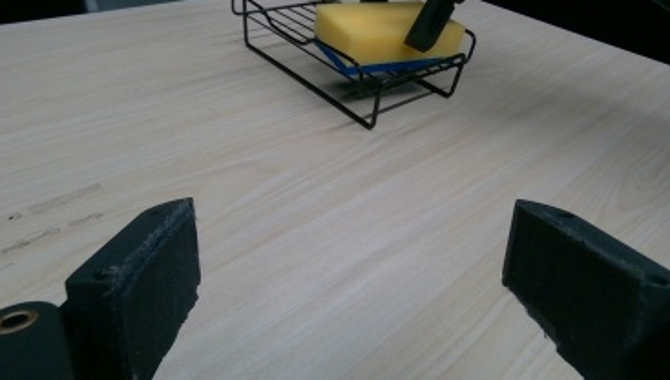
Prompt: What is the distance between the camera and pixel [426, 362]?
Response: 18.9 cm

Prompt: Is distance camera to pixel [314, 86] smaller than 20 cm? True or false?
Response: false

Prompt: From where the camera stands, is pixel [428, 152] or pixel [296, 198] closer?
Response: pixel [296, 198]

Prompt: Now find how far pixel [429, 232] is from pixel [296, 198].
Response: 8.8 cm

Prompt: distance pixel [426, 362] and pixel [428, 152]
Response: 17.3 cm

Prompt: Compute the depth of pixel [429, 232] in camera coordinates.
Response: 25.2 cm

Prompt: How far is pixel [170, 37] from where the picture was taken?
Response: 42.5 cm

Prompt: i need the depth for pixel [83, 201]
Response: 23.8 cm

